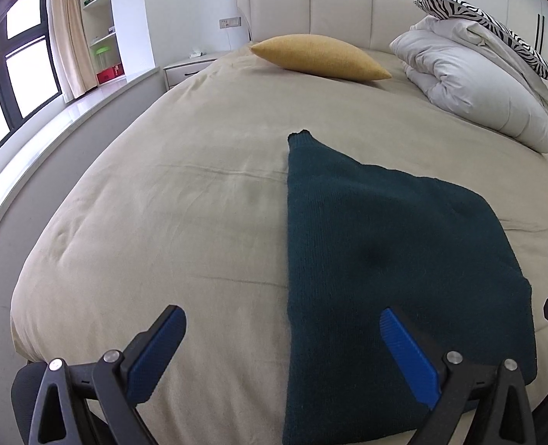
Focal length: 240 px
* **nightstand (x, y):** (189, 67)
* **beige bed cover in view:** Yes
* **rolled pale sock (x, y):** Not in frame
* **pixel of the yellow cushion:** (320, 57)
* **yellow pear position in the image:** Not in frame
